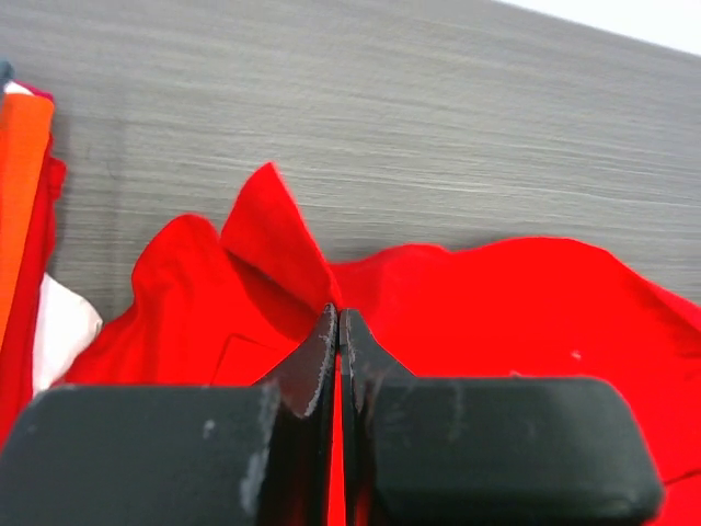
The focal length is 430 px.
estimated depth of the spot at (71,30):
30.5 centimetres
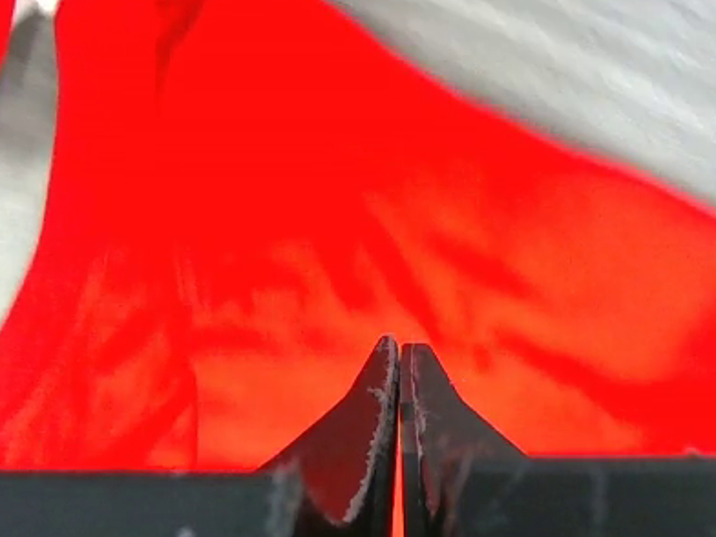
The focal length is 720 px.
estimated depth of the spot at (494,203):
23.0 centimetres
